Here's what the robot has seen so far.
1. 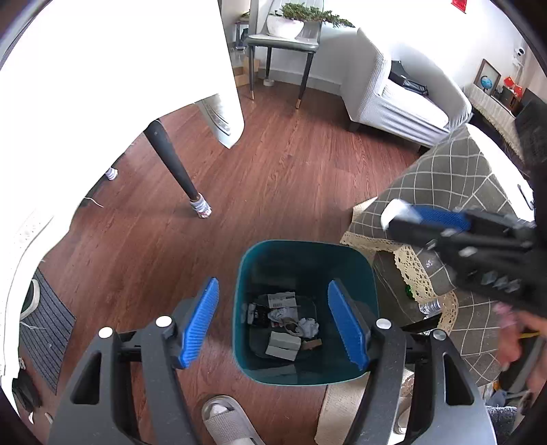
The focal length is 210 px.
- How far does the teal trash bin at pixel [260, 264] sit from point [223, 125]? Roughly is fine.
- 29 cm
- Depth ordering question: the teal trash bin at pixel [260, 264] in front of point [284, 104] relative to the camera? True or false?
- true
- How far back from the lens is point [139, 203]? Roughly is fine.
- 68 cm
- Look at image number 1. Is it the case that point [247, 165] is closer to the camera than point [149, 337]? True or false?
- false
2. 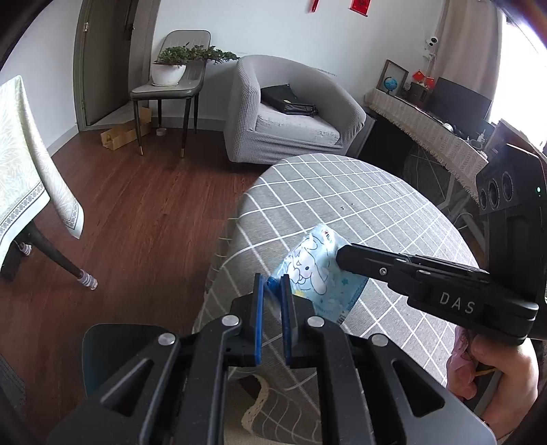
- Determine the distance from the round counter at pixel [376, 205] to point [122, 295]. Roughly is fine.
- 78 cm
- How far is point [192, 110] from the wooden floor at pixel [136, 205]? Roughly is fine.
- 92 cm
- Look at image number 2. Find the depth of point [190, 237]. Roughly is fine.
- 81 cm
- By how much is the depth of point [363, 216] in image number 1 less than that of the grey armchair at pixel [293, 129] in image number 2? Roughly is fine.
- 44 cm
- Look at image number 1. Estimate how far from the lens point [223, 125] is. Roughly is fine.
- 39 cm
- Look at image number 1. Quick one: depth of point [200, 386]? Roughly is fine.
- 41 cm
